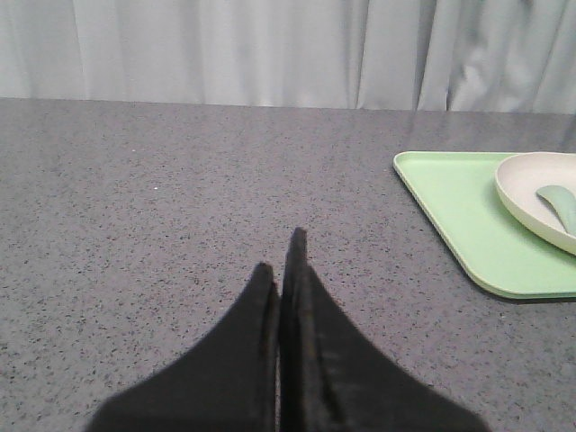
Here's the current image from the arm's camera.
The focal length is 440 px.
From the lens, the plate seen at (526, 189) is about 524 millimetres away.
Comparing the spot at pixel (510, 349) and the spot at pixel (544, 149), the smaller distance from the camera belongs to the spot at pixel (510, 349).
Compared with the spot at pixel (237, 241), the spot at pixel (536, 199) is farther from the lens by 90 millimetres.
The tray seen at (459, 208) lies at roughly 489 millimetres from the camera.
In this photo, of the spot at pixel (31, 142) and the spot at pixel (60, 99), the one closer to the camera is the spot at pixel (31, 142).
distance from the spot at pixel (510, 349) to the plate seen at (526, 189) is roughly 260 millimetres
